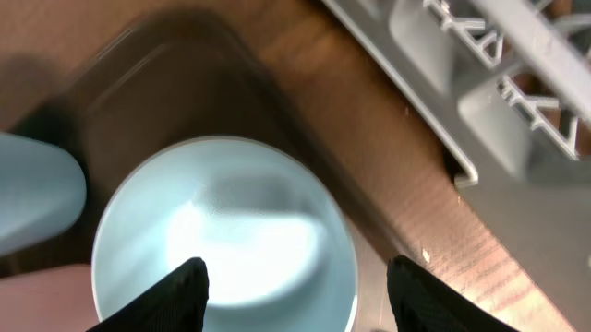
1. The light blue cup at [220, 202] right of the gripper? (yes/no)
No
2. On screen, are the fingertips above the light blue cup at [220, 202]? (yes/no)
No
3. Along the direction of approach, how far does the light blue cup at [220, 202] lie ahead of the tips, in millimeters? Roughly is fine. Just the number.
76
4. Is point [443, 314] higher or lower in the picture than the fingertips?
Lower
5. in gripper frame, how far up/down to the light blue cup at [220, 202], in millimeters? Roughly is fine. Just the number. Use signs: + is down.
23
